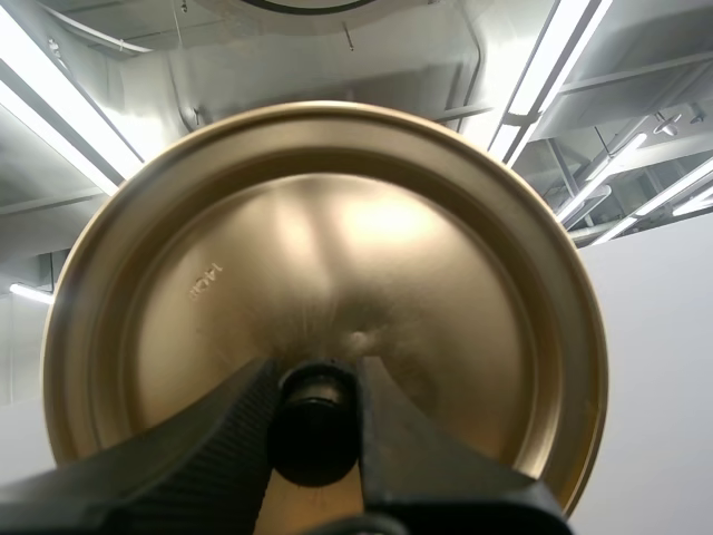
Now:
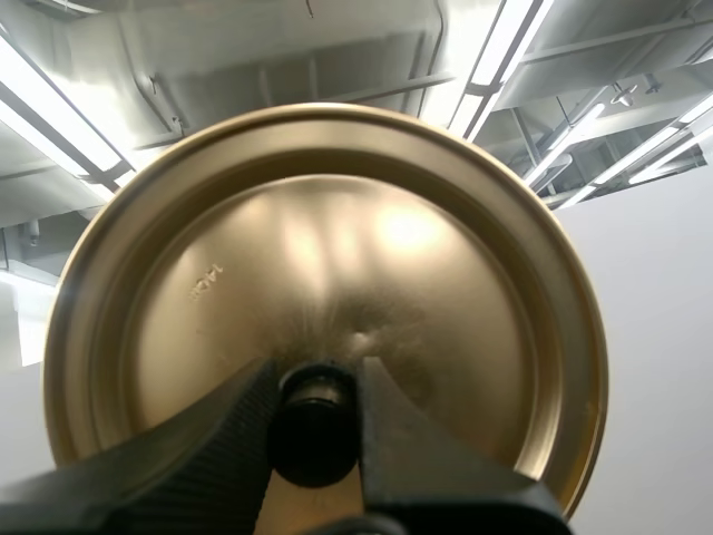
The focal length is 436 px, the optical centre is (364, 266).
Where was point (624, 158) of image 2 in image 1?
[667, 190]
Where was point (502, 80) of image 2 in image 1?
[541, 110]
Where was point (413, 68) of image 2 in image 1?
[450, 99]
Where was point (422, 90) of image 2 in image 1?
[458, 121]
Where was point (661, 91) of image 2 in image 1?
[706, 121]
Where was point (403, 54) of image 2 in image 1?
[440, 85]
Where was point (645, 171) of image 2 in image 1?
[690, 202]
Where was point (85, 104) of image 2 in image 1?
[132, 135]
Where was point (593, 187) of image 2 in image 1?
[633, 219]
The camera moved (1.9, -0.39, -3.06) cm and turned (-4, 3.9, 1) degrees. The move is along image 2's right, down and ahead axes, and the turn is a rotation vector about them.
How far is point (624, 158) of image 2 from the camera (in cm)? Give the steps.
Same point in image 1: (667, 190)
Lens distortion: small
Without the rotation = (667, 190) rotated by (4, -3.9, -1) degrees = (627, 157)
Shift in x = 627 - 624 = 3 px, too small to triangulate
Estimated depth ≈ 435.0 cm
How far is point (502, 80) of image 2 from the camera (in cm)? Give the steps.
Same point in image 1: (541, 110)
Lens distortion: small
Without the rotation = (541, 110) rotated by (4, -3.9, -1) degrees = (509, 76)
Shift in x = 509 - 502 = 7 px, too small to triangulate
Estimated depth ≈ 207.8 cm
